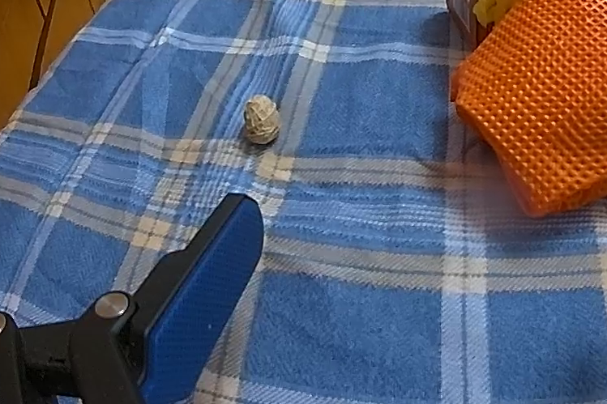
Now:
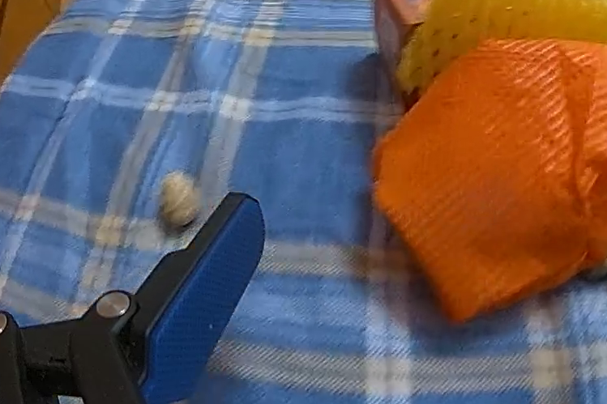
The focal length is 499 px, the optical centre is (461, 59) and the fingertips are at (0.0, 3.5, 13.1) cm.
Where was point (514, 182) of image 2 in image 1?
[584, 84]
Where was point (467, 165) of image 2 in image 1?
[541, 72]
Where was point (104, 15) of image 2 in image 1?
out of view
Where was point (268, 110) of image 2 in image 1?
[347, 54]
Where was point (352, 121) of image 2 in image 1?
[426, 63]
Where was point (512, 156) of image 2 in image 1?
[581, 63]
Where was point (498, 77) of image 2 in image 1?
[567, 1]
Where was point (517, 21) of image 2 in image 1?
out of view
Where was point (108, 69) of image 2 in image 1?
[186, 21]
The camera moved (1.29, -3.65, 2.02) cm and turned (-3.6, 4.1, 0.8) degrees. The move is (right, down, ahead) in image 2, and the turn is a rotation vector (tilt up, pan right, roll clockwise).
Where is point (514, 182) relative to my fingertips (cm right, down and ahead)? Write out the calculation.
In image 1: (584, 84)
Lens distortion: small
Without the rotation = (584, 84) rotated by (3.6, -4.1, -0.8) degrees = (547, 51)
Shift in y = 51 - 182 = -131 px
Pixels from centre = 51 - 59 = -8 px
Depth = (focal length × move down - pixels from centre × move ahead) / shift = (499 × (-3.65) - (-8) × 2.02) / (-131) = (-1821.35 - (-16.16)) / (-131) = -1805.19 / (-131) = 13.8 cm
Right of the camera = (x - centre x) × depth / focal length = (514 - 461) × 13.8 / 499 = 1.5 cm
Down from the camera = (y - centre y) × depth / focal length = (182 - 59) × 13.8 / 499 = 3.4 cm
Offset = (right, down, depth) - fingertips = (1.5, 3.4, 13.8) - (0.0, 3.5, 13.1) = (1.5, -0.1, 0.7) cm
Is that point where the fingertips would close? maybe
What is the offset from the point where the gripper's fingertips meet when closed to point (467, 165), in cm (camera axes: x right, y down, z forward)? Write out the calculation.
In image 1: (541, 72)
Lens distortion: small
Without the rotation = (541, 72) rotated by (3.6, -4.1, -0.8) degrees = (505, 40)
Shift in y = 40 - 165 = -125 px
Pixels from centre = 40 - 59 = -19 px
Depth = (focal length × move down - pixels from centre × move ahead) / shift = (499 × (-3.65) - (-19) × 2.02) / (-125) = (-1821.35 - (-38.38)) / (-125) = -1782.97 / (-125) = 14.3 cm
Right of the camera = (x - centre x) × depth / focal length = (467 - 461) × 14.3 / 499 = 0.2 cm
Down from the camera = (y - centre y) × depth / focal length = (165 - 59) × 14.3 / 499 = 3.0 cm
Offset = (right, down, depth) - fingertips = (0.2, 3.0, 14.3) - (0.0, 3.5, 13.1) = (0.2, -0.5, 1.2) cm
Is that point where the fingertips would close? maybe
